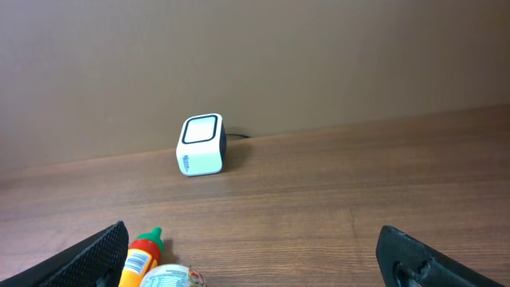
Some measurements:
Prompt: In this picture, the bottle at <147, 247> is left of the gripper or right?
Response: left

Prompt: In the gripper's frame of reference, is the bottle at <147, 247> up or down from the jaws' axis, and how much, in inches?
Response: down 6.9

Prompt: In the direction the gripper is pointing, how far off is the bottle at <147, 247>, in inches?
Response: 6.3

